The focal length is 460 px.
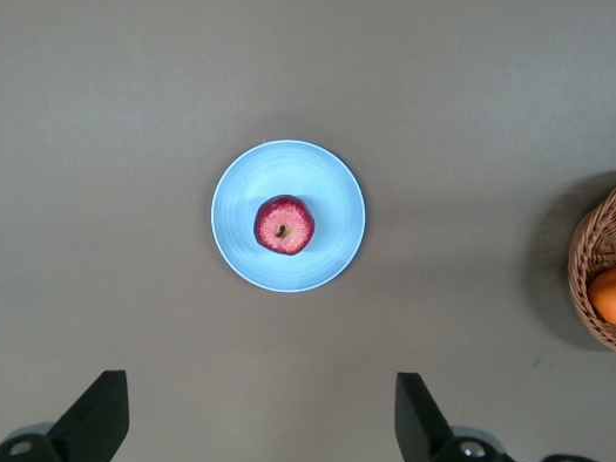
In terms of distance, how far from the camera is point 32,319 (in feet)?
2.084

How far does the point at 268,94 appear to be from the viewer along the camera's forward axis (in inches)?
22.99

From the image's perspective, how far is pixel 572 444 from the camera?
67.6 cm

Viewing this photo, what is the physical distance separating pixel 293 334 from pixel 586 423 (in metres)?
0.443

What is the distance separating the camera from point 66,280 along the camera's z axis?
24.63 inches

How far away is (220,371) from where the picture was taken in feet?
2.138

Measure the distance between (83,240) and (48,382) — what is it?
22.6cm

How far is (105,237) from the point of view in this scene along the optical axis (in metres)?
0.615

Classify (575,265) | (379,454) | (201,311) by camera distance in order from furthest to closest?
(379,454), (201,311), (575,265)

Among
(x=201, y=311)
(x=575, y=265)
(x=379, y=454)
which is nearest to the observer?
(x=575, y=265)

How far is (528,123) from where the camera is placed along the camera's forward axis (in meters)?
0.594

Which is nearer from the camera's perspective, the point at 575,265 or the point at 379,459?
the point at 575,265

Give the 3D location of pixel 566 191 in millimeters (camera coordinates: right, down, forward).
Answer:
(340, -52, 610)

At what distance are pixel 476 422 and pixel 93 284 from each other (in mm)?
586

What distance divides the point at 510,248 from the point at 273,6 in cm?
44.3

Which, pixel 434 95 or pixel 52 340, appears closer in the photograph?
pixel 434 95

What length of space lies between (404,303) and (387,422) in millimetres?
184

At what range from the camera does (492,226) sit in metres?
0.618

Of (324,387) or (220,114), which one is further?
(324,387)

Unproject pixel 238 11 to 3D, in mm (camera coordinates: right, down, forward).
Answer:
(-88, -277, 565)

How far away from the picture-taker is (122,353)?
64.6 centimetres

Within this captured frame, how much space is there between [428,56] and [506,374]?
1.479 feet

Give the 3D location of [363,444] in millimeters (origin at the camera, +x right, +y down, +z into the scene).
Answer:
(81, 316, 674)
